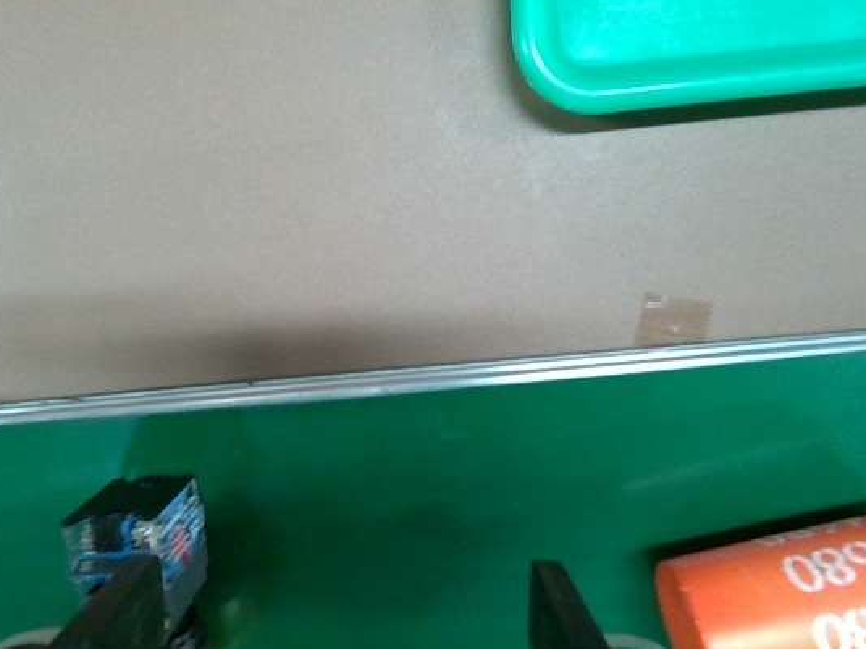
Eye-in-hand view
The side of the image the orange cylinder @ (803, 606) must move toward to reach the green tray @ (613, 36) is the left.
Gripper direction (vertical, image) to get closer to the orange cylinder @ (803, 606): down.
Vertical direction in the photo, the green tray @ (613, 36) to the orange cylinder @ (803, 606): down.
